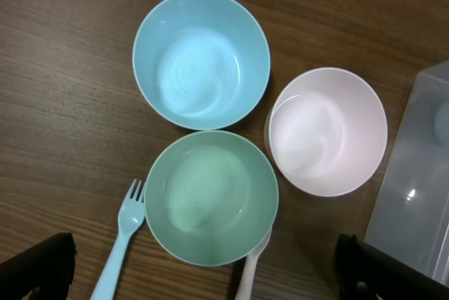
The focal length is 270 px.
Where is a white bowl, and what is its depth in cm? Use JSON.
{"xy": [326, 122], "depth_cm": 29.5}
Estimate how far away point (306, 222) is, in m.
0.30
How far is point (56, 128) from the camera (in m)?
0.26
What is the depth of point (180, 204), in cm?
27.7
